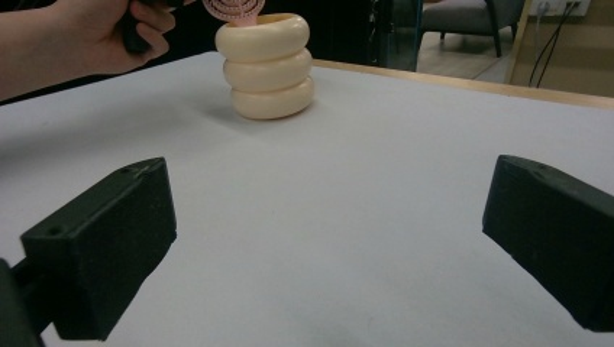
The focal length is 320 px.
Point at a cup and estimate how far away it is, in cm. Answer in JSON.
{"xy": [267, 68], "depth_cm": 32.5}
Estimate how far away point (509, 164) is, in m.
0.076
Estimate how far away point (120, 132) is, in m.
0.370
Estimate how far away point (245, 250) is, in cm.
19.6
